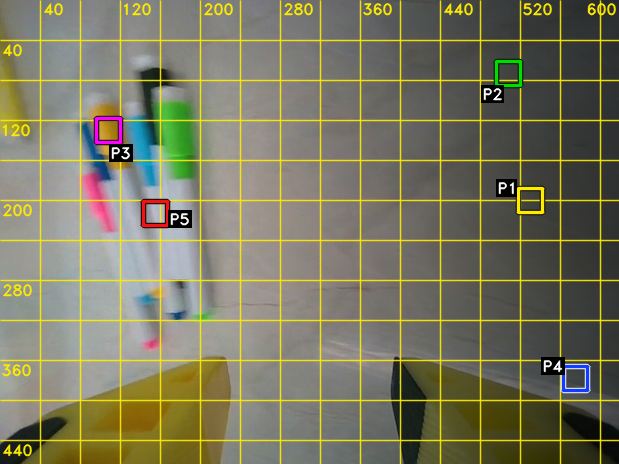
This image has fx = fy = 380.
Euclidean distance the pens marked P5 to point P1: 16.6cm
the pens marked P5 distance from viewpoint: 19.5cm
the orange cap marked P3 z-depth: 20.0cm
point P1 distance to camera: 11.4cm
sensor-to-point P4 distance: 11.7cm
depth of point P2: 11.1cm
